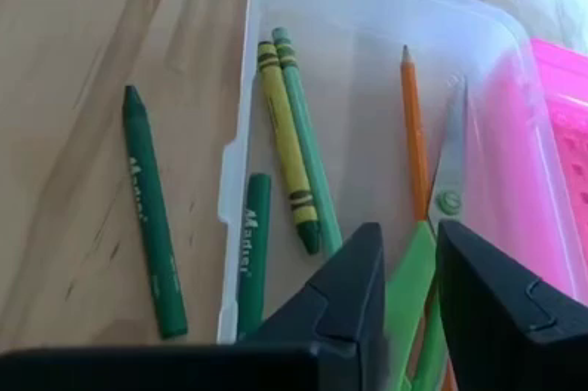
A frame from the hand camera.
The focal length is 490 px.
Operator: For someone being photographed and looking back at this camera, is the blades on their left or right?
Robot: left
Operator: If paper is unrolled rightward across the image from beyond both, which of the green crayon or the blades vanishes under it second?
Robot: the blades
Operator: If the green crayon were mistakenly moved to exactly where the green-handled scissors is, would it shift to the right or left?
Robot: right
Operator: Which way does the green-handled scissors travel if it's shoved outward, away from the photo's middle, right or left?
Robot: right
